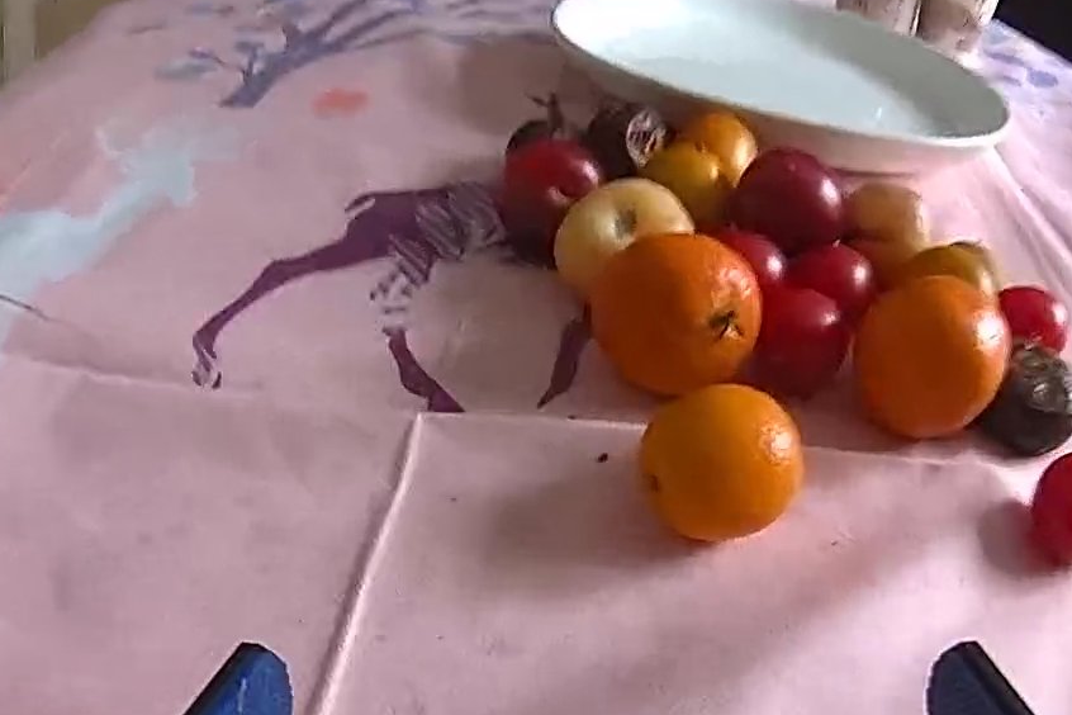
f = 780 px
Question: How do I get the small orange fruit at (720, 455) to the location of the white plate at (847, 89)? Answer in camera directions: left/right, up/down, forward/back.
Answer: right: 11.9 centimeters, up: 21.2 centimeters, forward: 25.1 centimeters

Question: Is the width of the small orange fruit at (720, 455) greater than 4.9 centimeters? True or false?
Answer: false

